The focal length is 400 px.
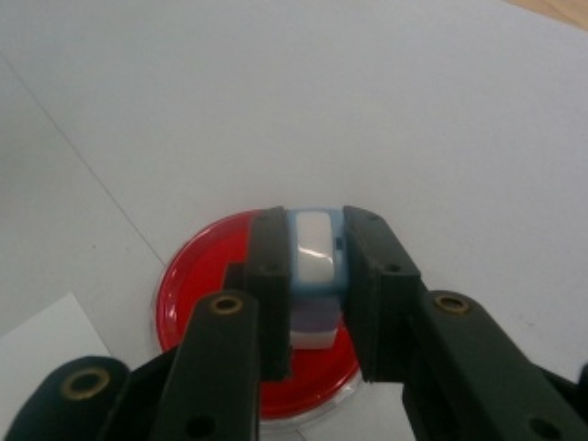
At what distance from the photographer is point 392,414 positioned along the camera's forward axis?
0.127 metres

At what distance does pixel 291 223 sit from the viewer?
98mm

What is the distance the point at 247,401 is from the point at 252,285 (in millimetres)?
27

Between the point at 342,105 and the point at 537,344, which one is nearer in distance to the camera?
the point at 537,344

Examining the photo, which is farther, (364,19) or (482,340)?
(364,19)

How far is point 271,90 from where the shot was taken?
22.9cm

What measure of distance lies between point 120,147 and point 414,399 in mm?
183

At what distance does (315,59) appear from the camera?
24.7cm

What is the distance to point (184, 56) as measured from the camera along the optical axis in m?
0.250

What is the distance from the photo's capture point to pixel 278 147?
201mm

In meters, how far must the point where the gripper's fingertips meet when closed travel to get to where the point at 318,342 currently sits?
0.031

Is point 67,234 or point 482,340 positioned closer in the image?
point 482,340

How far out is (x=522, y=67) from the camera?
24.0 cm

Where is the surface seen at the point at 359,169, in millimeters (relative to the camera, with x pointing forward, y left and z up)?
(191, -31, 24)

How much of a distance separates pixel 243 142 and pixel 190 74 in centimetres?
7.1

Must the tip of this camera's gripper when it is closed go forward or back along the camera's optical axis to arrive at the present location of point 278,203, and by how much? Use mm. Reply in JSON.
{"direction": "forward", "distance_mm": 67}

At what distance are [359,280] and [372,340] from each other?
1.2 cm

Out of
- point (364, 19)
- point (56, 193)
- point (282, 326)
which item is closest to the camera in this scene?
point (282, 326)

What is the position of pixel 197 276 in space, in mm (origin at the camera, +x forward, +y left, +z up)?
(142, 35, -20)

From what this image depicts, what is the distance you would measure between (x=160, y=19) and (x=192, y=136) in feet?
0.421

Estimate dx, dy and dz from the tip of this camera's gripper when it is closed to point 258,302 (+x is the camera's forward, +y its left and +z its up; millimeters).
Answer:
(-39, 11, -7)

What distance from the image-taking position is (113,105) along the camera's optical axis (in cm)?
22.1

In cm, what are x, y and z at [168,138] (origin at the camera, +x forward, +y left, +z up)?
(20.5, 6.6, 4.3)

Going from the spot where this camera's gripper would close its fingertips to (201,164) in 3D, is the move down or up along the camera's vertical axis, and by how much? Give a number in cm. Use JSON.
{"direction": "up", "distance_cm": 3.6}

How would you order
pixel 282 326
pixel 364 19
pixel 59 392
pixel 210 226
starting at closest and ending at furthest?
pixel 59 392
pixel 282 326
pixel 210 226
pixel 364 19

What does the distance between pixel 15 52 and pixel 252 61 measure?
158 mm

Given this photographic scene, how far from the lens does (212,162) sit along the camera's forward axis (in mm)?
194
